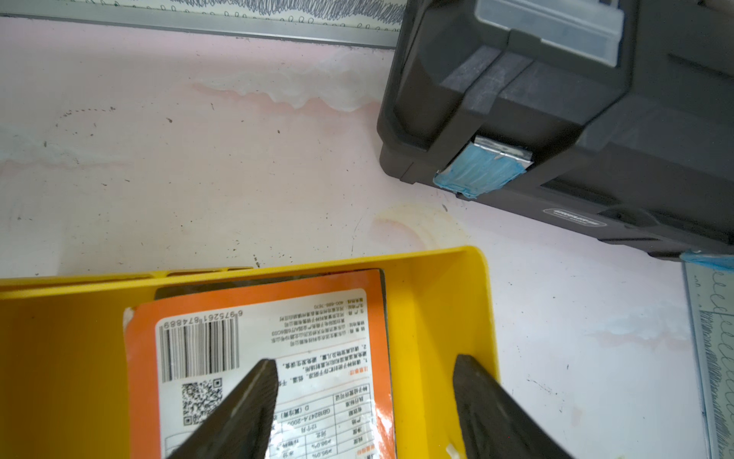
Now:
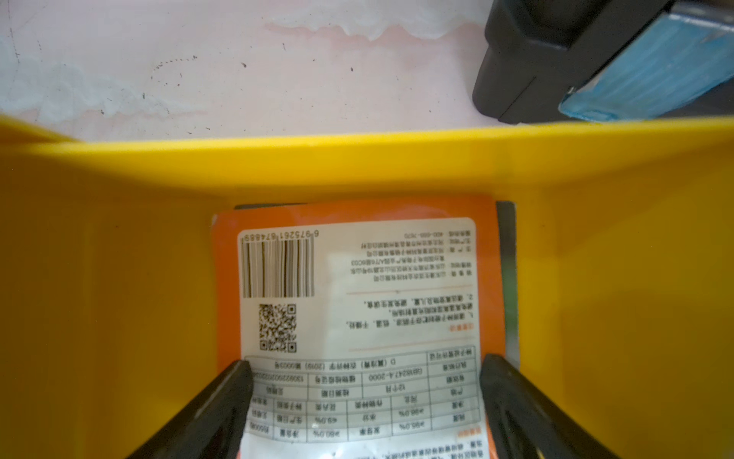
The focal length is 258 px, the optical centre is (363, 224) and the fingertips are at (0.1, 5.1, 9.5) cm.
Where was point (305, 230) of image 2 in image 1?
[229, 311]
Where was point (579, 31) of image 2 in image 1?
[431, 141]
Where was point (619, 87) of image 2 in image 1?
[463, 174]
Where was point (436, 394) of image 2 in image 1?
[341, 426]
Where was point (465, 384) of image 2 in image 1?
[363, 414]
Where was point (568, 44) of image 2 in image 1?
[426, 148]
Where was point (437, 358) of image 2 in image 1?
[341, 398]
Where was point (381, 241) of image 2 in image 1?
[296, 313]
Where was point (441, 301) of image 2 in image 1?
[342, 353]
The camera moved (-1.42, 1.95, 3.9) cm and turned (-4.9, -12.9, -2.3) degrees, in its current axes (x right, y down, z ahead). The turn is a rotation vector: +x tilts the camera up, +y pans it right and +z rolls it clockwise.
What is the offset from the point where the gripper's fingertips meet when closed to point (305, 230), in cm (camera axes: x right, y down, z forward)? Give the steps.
In image 1: (229, 311)
Lens distortion: small, but non-square pixels can throw off triangulation
Estimated depth ≈ 9.6 cm
Right of the camera = (x - centre x) * depth / focal length = (305 - 363) * 9.6 / 258 = -2.2 cm
Down from the camera = (y - centre y) * depth / focal length = (230 - 224) * 9.6 / 258 = 0.2 cm
Offset = (right, down, depth) - fingertips = (-2.2, 0.2, 9.6) - (0.1, 5.1, 9.5) = (-2.3, -4.9, 0.1) cm
Between the fingers? no
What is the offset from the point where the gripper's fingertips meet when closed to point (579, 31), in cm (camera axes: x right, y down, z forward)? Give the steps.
In image 1: (431, 141)
Lens distortion: small
With the camera's turn undone = (431, 141) rotated by (4.9, 12.9, 2.3) degrees = (506, 111)
Shift in y = 111 - 31 = 80 px
Pixels from centre = 111 - 224 = -113 px
Depth = (focal length * move down - pixels from centre * move ahead) / shift = (258 * 1.95 - (-113) * 3.9) / 80 = (503.1 - (-440.7)) / 80 = 943.8 / 80 = 11.8 cm
Right of the camera ≈ 9.9 cm
Down from the camera ≈ -8.3 cm
Offset = (right, down, depth) - fingertips = (9.9, -8.3, 11.8) - (0.1, 5.1, 9.5) = (9.8, -13.4, 2.3) cm
Between the fingers? no
